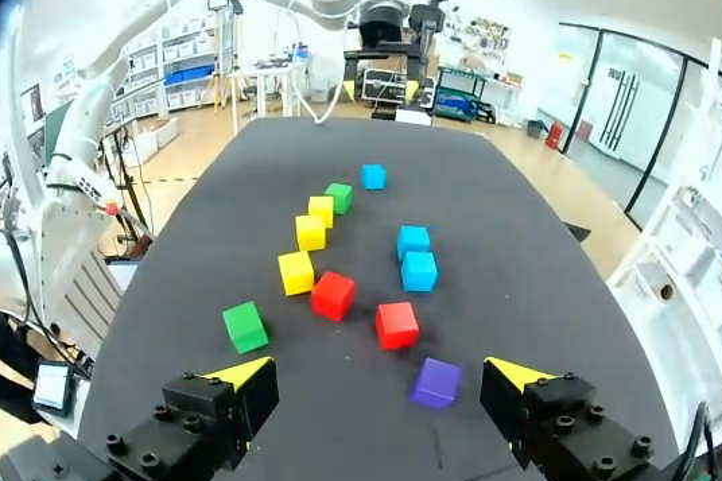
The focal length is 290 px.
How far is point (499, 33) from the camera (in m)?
3.225
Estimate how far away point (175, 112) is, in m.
3.236
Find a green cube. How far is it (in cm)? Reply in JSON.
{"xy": [244, 326], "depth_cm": 20.7}
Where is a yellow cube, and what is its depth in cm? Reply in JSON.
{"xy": [295, 266], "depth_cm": 26.4}
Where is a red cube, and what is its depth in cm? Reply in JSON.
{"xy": [398, 329], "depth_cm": 23.1}
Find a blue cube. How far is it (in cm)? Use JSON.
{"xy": [418, 264], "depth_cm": 29.0}
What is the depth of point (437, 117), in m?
3.688
